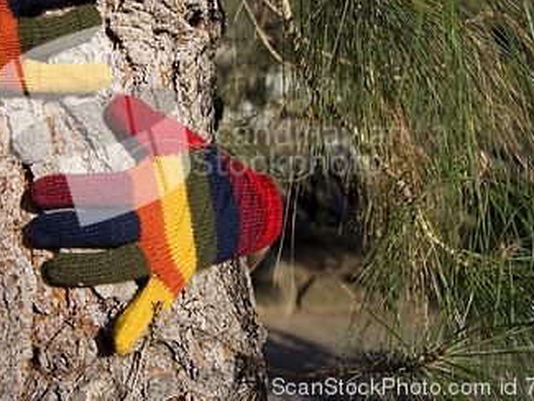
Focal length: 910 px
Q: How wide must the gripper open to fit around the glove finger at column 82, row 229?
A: 2.7 cm
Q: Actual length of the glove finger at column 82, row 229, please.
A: 8.7 cm
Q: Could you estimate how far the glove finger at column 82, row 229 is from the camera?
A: 68.0 cm
